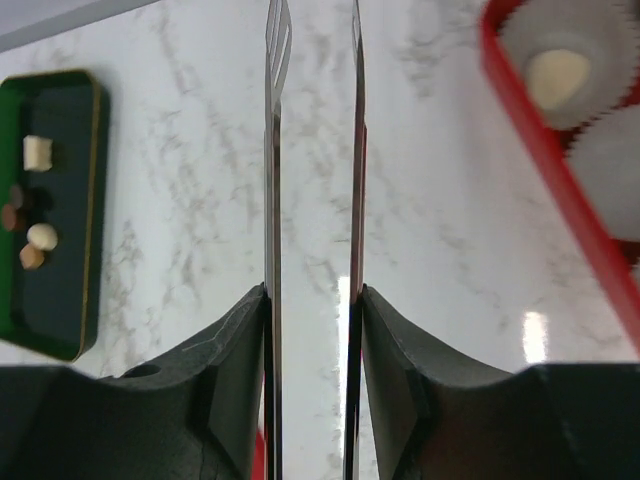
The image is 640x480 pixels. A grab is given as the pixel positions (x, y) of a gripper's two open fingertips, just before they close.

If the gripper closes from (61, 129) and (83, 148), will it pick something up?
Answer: No

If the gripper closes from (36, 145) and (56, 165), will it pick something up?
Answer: Yes

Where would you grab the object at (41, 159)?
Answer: [[42, 186], [44, 125]]

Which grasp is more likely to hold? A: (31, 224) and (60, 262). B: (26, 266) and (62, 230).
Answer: B

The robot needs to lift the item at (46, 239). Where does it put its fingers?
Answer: [[28, 269], [57, 221]]

